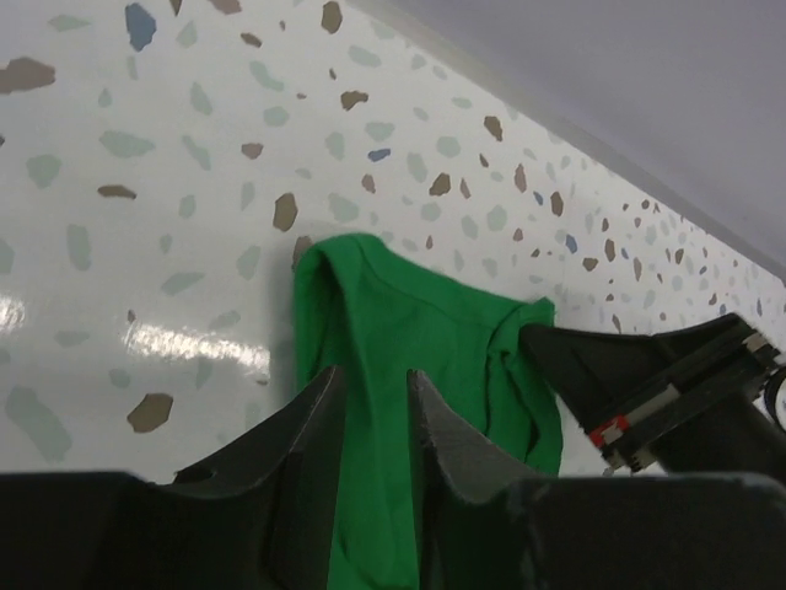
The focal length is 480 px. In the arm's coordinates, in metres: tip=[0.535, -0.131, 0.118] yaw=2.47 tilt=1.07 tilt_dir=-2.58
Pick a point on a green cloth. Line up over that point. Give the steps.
Green cloth: pixel (377, 316)
Spot straight below the gripper: (271, 372)
Gap right in the image ≈ 0.055 m
Gap up in the image ≈ 0.030 m
Image right, in the arm's axes = (cos(yaw), sin(yaw)) = (cos(2.47), sin(2.47)) = (-0.783, 0.622)
Image up, in the arm's axes = (-sin(yaw), cos(yaw)) = (-0.622, -0.783)
Move = gap right × image right + gap up × image up = 0.055 × (-0.783, 0.622) + 0.030 × (-0.622, -0.783) = (-0.062, 0.011) m
New position = tip + move = (0.535, -0.131) + (-0.062, 0.011) = (0.473, -0.120) m
Distance to move = √((-0.062)² + 0.011²) = 0.063 m
Lined up to begin with (within 0.02 m)? 0.063 ≥ 0.02, so no
